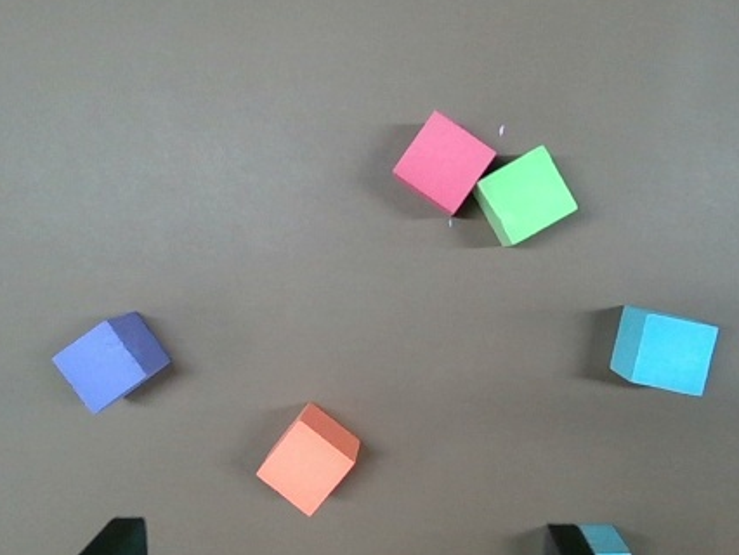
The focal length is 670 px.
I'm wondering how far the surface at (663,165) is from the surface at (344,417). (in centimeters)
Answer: Approximately 36.5cm.
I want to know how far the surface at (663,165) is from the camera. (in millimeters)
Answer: Approximately 589mm.
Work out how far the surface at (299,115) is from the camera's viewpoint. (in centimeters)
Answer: Approximately 60.3cm.
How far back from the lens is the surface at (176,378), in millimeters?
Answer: Approximately 623mm.
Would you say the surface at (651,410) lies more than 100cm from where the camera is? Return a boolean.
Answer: False
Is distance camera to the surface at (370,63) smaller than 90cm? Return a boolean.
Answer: True
